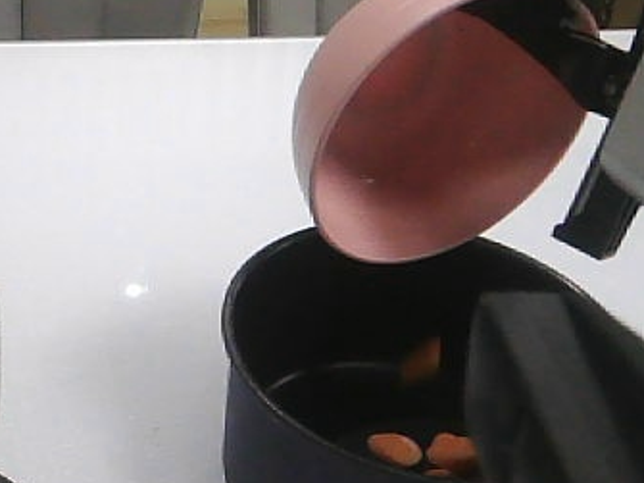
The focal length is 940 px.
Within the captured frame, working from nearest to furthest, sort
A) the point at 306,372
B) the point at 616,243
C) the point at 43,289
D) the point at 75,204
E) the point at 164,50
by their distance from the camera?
the point at 616,243 < the point at 306,372 < the point at 43,289 < the point at 75,204 < the point at 164,50

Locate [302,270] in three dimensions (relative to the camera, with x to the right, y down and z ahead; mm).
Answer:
(-9, 14, 459)

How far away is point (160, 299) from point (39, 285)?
71 mm

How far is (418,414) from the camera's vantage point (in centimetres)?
48.6

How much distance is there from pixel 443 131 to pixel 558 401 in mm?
330

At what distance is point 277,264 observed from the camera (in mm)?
445

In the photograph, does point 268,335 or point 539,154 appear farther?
point 268,335

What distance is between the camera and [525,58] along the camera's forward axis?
15.30 inches

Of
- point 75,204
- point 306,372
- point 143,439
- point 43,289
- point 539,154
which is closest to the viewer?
point 539,154

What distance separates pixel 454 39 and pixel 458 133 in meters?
0.044

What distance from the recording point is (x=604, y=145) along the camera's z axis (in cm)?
25.7

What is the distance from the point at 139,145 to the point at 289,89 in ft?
0.567

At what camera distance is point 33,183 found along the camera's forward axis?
634 millimetres

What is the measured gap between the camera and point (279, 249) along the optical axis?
44.3 centimetres

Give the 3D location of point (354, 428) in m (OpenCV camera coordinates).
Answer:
(0.015, 0.089, 0.474)

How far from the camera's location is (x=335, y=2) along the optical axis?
4.486 feet

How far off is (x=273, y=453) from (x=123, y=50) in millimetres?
569

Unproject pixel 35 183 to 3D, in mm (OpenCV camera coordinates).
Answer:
(-197, -39, 635)

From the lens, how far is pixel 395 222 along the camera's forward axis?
41.0 cm

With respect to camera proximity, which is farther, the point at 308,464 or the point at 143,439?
the point at 143,439

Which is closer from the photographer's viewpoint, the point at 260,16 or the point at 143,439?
the point at 143,439

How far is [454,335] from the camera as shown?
0.482 meters

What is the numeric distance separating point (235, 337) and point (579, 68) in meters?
0.173
